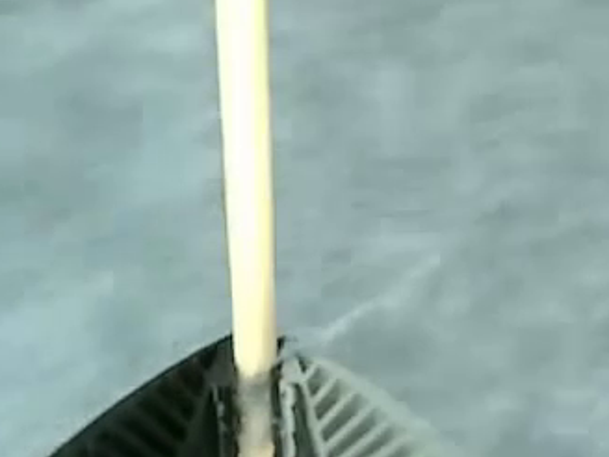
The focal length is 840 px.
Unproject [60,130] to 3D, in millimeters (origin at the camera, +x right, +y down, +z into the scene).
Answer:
(-40, -16, 136)

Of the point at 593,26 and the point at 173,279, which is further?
the point at 173,279

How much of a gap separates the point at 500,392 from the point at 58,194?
0.085m

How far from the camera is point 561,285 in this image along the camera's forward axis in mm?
142

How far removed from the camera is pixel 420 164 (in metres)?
0.135

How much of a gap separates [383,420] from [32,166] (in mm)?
73

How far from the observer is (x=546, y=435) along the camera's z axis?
6.08 inches

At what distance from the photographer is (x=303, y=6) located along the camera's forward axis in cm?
12.5

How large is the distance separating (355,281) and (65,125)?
0.180 feet

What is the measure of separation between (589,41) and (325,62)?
0.127 feet

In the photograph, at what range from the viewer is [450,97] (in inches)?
5.10

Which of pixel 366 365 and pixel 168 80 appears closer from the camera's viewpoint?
pixel 168 80

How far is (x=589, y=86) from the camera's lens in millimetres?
127

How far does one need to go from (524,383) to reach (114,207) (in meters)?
0.079

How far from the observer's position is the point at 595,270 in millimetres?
140

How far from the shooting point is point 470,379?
151mm

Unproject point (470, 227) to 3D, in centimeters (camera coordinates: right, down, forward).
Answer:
(2.7, 0.0, 13.9)

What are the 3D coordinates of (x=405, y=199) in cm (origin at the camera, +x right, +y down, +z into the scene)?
(1.7, -0.5, 13.7)

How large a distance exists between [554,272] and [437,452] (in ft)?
0.170

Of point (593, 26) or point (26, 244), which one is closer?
point (593, 26)

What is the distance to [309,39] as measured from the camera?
0.417 ft
